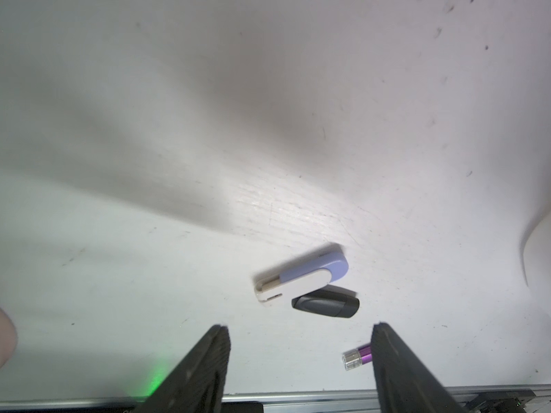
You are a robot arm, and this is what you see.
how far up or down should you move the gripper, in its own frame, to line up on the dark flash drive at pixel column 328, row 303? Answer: The up/down move of the end effector in its own frame that lines it up with the dark flash drive at pixel column 328, row 303 is 4.2 cm down.
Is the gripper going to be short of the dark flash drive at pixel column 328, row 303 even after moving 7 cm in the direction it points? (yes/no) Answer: no
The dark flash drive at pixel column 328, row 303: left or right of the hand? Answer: Relative to my fingers, the dark flash drive at pixel column 328, row 303 is on my right.
